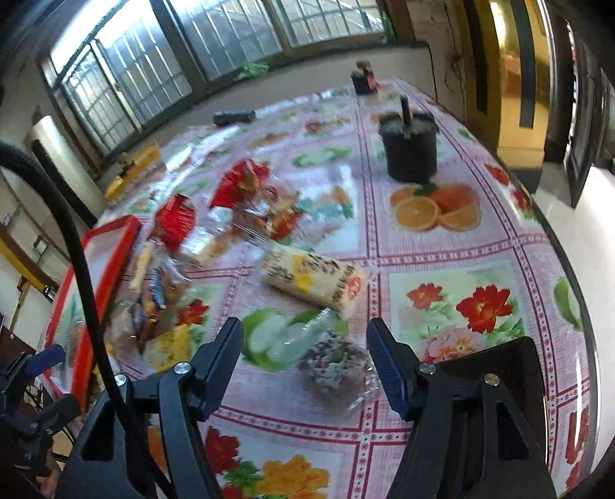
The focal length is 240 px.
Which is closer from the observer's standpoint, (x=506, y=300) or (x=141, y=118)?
(x=506, y=300)

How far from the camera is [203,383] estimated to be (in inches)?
2.69

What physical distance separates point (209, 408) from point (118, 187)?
57.7 cm

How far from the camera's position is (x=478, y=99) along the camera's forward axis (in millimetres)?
795

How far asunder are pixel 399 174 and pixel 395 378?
0.20m

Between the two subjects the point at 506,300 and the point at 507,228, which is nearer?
the point at 506,300

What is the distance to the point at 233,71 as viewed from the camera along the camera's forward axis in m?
1.03

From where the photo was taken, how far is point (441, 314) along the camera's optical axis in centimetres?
12.9

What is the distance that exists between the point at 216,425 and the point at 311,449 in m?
0.07

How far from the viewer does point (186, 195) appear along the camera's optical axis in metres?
0.37

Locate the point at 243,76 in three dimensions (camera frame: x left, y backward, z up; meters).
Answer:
(0.340, -0.979, 1.009)

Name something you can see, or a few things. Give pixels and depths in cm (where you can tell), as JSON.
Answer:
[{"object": "black flashlight", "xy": [234, 115], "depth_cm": 56.1}, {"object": "clear-wrapped dark chocolate snack", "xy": [332, 362]}, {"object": "long cream roll packet", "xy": [311, 282], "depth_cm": 15.8}, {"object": "black pot", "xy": [409, 148], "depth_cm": 18.4}]

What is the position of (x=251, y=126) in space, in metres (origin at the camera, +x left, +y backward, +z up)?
(0.134, -0.514, 0.332)

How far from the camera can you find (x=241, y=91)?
3.439 ft

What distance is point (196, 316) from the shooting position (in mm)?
193

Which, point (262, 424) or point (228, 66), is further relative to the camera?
point (228, 66)

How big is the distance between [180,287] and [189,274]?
2.5cm

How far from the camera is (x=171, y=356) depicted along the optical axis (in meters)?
0.16
